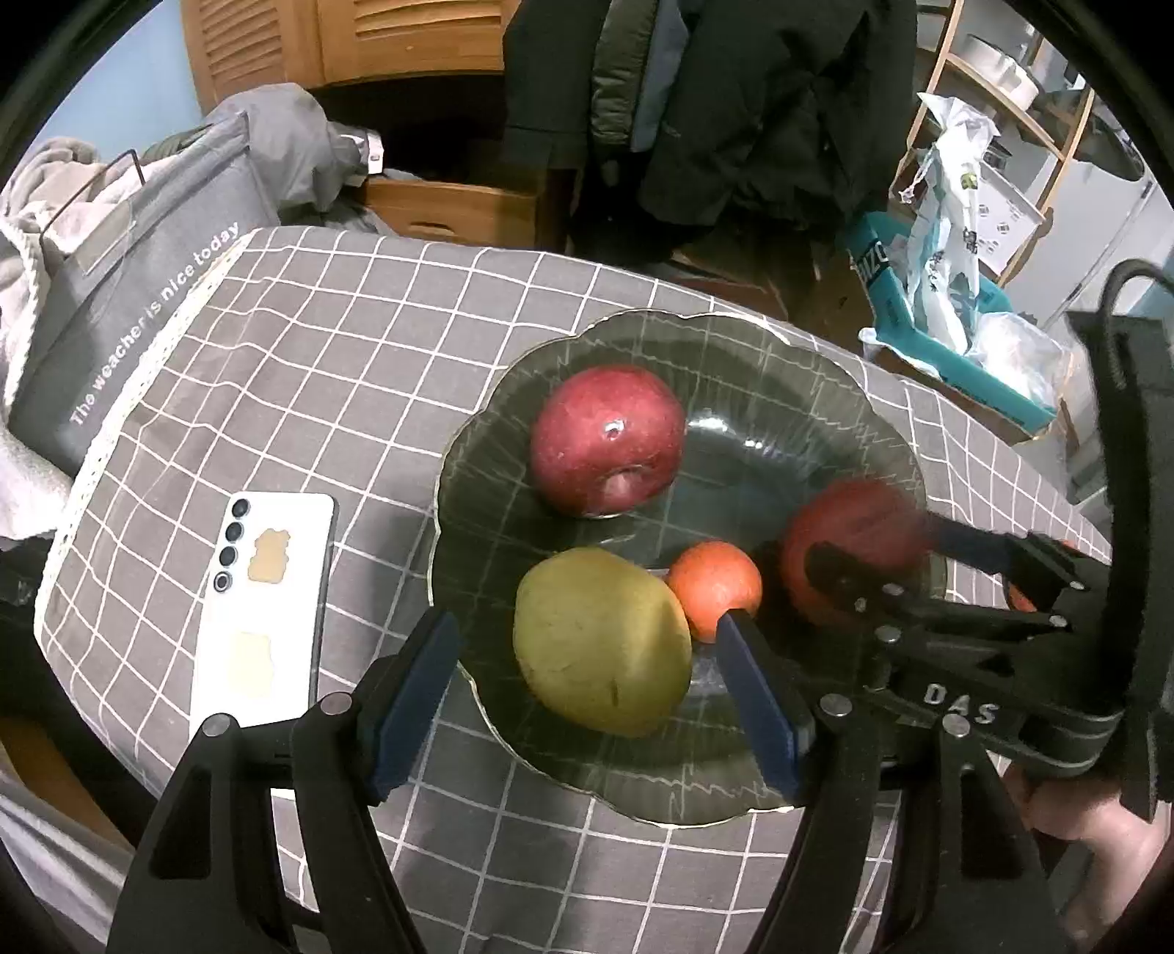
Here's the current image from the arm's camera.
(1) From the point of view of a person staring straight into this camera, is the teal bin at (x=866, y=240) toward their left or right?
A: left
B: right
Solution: A: left
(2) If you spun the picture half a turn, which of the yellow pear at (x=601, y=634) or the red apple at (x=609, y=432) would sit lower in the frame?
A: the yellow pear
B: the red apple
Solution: B: the red apple
